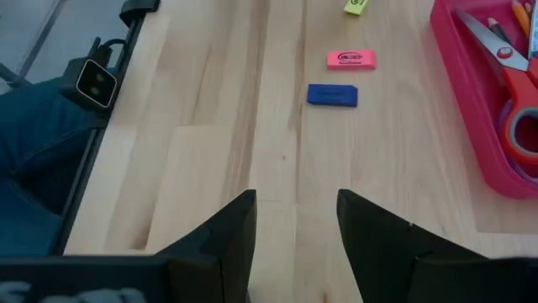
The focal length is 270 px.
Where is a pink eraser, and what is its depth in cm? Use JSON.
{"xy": [348, 59], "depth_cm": 28.4}
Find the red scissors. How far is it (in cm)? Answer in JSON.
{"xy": [519, 68], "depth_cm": 22.7}
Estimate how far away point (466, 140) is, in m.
0.234
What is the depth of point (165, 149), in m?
0.294
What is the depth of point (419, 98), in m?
0.258
